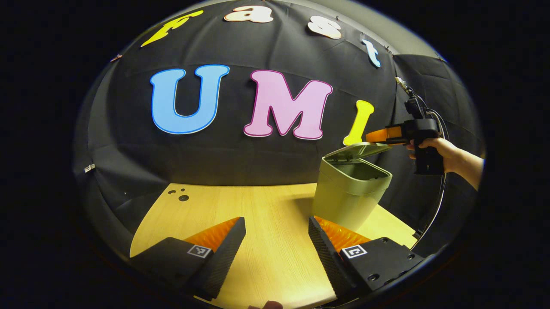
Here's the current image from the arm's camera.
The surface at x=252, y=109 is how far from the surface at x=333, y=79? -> 0.396 meters.
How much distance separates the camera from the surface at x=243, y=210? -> 0.515 meters.
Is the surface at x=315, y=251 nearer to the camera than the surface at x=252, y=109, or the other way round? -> The surface at x=315, y=251.
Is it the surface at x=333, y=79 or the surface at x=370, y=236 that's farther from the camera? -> The surface at x=333, y=79.
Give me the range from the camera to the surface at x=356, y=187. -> 0.295 meters.
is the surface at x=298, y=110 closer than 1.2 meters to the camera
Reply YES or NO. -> YES.
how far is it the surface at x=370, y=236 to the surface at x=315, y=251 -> 0.250 meters.
